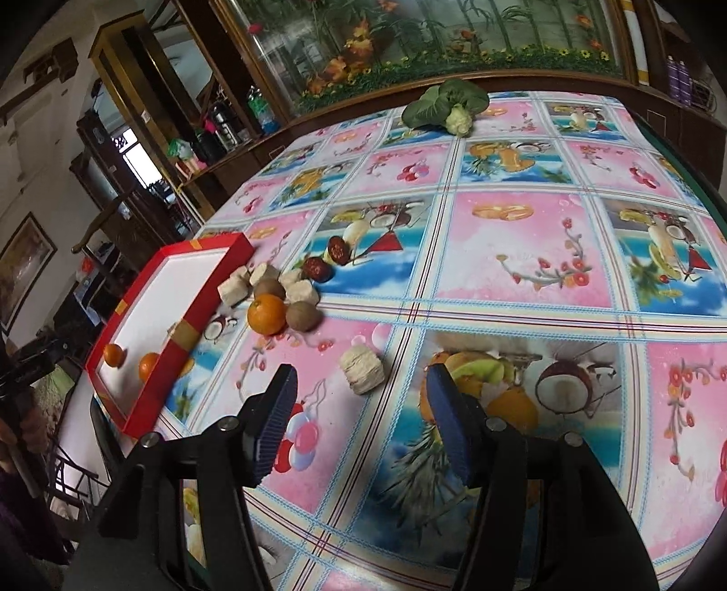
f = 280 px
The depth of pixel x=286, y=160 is 0.55 metres.
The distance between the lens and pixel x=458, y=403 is 0.09 metres.
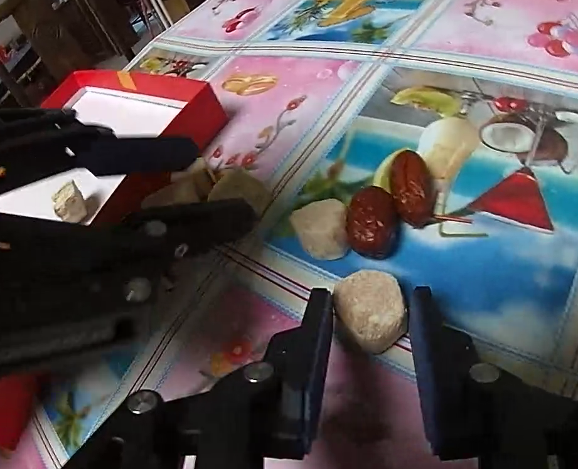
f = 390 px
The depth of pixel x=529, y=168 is 0.13 metres.
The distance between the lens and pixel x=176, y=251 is 0.12 metres.
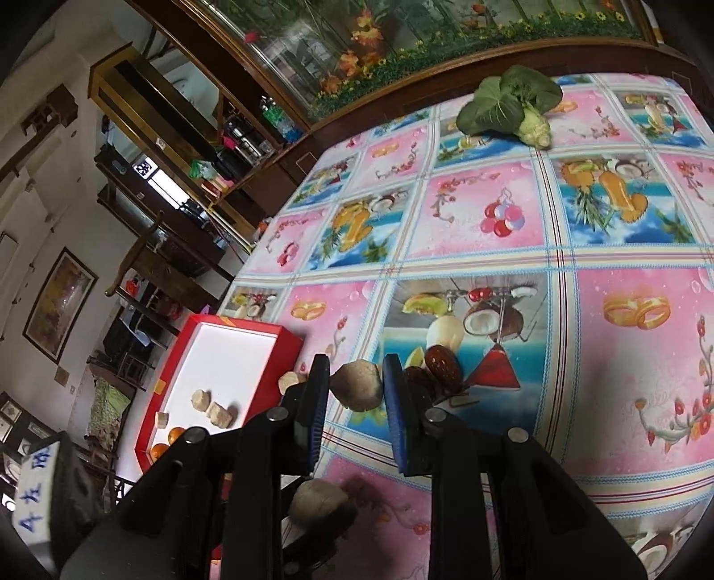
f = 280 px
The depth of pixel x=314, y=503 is 0.11 metres.
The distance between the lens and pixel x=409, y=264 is 0.24 metres.
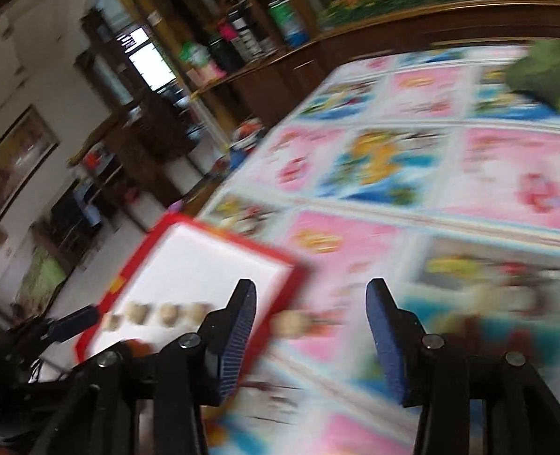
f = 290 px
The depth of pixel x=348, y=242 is 0.25 metres.
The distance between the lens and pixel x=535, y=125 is 0.20 metres.
